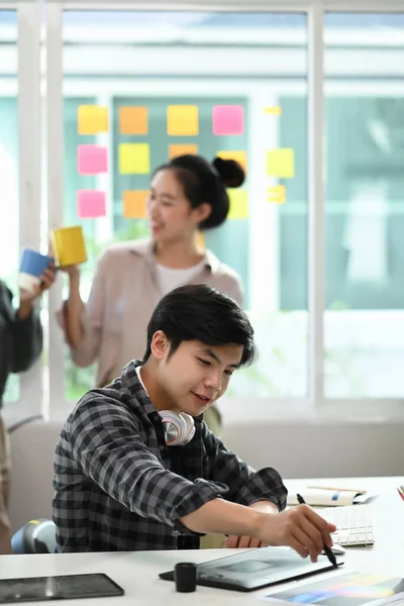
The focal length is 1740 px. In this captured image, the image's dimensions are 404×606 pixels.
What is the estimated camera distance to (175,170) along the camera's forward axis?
21.1 feet

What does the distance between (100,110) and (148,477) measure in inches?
169

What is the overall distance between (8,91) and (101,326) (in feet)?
3.46

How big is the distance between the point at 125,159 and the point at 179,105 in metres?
0.31

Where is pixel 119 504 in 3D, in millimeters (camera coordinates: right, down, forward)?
(-154, 376, 3240)

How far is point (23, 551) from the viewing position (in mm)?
3492

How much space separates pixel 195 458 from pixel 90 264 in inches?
135

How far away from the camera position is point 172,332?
3.36 metres

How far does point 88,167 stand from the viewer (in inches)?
275

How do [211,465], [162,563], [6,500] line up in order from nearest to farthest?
[162,563]
[211,465]
[6,500]

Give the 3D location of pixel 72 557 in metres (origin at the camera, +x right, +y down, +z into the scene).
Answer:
(-0.22, 0.43, 2.91)

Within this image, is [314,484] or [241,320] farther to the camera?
[314,484]

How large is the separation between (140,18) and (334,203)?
1106 millimetres

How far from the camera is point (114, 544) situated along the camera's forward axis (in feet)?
10.6

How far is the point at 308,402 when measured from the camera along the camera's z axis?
7.15m

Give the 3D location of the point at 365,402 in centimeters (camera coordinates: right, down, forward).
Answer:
(68, 41, 719)

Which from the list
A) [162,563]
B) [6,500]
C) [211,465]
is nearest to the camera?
[162,563]

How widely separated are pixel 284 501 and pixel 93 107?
3581mm

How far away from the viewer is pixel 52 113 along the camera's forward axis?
22.5 feet

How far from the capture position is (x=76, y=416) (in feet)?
10.3

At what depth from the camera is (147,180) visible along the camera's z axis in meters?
7.01

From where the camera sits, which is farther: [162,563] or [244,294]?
[244,294]

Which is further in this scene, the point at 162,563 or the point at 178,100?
the point at 178,100
